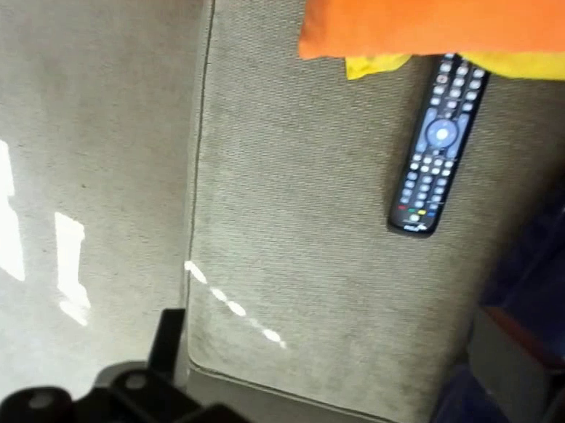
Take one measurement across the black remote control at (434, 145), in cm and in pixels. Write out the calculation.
True span ≈ 4.6 cm
Edges: (413, 138), (461, 155)
Span in the image = sqrt((461 - 413)^2 + (155 - 138)^2) = 51 px
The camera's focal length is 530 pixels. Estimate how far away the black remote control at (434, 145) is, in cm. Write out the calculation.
Distance from the camera = focal length * true span / span in the image = 530 * 4.6 / 51 = 47.8 cm
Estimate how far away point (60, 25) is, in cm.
103.8
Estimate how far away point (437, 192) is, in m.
0.52
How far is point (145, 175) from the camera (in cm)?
115.4
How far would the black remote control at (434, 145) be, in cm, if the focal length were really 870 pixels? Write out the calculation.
Distance from the camera = focal length * true span / span in the image = 870 * 4.6 / 51 = 78.5 cm
